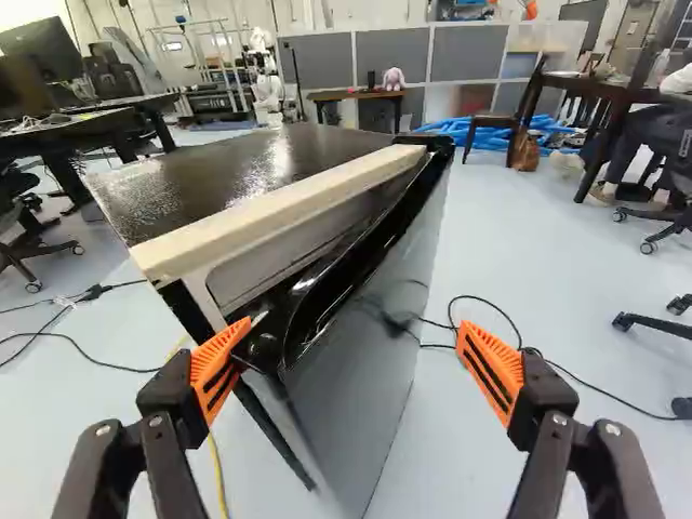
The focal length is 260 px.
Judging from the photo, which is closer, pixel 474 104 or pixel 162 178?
pixel 162 178

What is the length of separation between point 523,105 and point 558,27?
4.557 feet

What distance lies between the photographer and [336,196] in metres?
0.330

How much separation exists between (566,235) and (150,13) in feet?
22.905

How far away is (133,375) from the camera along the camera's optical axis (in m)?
0.996

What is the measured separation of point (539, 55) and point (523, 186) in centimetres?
201.7

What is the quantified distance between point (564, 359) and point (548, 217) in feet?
3.999

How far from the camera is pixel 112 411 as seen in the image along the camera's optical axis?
0.889m

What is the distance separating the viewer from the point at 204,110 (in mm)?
4647

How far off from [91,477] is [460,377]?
3.336 feet

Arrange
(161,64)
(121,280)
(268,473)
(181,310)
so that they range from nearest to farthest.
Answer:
1. (181,310)
2. (268,473)
3. (121,280)
4. (161,64)

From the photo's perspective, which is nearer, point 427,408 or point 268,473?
point 268,473

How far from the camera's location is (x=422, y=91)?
10.046ft

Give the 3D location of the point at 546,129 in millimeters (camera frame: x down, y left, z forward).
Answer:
(-1610, -2173, 2909)

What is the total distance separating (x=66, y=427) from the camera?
84.6cm

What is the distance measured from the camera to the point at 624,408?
0.832 m

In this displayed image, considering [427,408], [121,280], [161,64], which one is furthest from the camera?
[161,64]

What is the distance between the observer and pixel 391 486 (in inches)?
27.28

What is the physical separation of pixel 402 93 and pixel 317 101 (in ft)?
2.895

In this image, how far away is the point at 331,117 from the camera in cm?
316.3

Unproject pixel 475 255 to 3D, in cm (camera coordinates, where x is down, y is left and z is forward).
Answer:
(-8.3, -69.5, 151.2)

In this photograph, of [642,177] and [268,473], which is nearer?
[268,473]

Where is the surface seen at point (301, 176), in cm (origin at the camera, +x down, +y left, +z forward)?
(-12.6, 7.5, 34.8)
